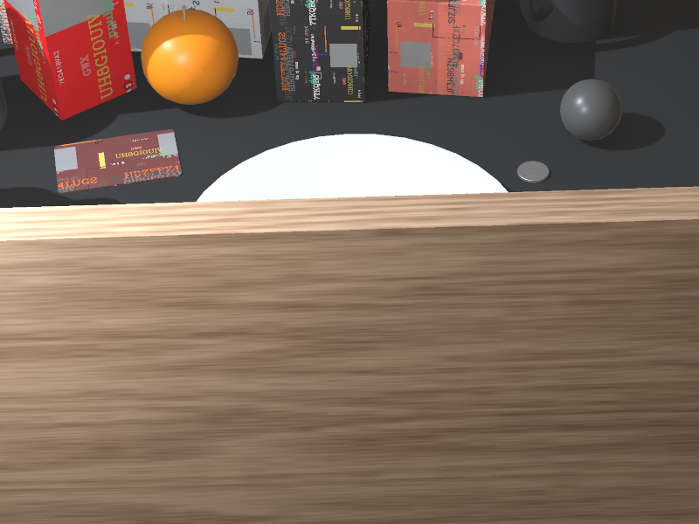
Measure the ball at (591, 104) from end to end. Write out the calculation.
Physical size: about 4.2 cm
Endpoints: (591, 79), (591, 140)
Size in pixels = 140 - 79 = 61 px
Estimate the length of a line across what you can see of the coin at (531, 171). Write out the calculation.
Physical size: about 2.1 cm
Endpoints: (517, 171), (548, 171)
Size in pixels = 548 - 517 = 31 px
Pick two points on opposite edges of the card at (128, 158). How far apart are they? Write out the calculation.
Physical size: about 8.5 cm
Endpoints: (56, 169), (177, 152)
Size in pixels = sqrt((177 - 56)^2 + (169 - 152)^2) = 122 px
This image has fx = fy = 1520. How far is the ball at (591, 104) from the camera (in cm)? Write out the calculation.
Depth = focal length * physical size / size in pixels = 1520 * 4.2 / 61 = 104.7 cm
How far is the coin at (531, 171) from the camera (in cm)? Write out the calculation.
Depth = focal length * physical size / size in pixels = 1520 * 2.1 / 31 = 103.0 cm
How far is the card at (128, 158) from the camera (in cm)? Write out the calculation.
Depth = focal length * physical size / size in pixels = 1520 * 8.5 / 122 = 105.9 cm
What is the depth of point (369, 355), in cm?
65.1
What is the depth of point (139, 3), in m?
1.142
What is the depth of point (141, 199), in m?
1.043
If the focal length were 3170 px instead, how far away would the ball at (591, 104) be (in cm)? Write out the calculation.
Depth = focal length * physical size / size in pixels = 3170 * 4.2 / 61 = 218.3 cm
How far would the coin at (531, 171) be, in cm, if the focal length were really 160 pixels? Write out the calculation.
Depth = focal length * physical size / size in pixels = 160 * 2.1 / 31 = 10.8 cm
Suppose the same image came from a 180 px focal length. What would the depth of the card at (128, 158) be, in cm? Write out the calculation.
Depth = focal length * physical size / size in pixels = 180 * 8.5 / 122 = 12.5 cm
